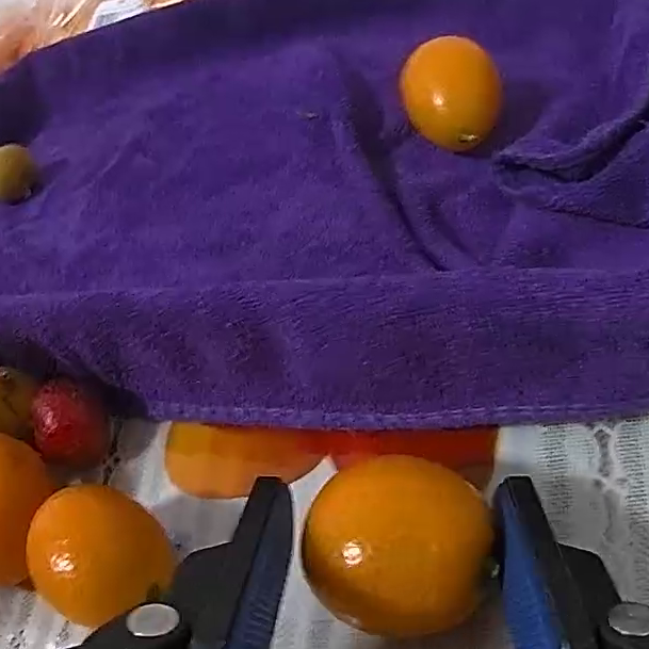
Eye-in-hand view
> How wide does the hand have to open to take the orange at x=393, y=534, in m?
0.032
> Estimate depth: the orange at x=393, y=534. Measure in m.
0.103
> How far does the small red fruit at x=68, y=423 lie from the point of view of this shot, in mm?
149
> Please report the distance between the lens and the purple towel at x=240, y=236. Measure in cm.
20.0
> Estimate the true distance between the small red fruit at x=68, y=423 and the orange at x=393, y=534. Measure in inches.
3.7
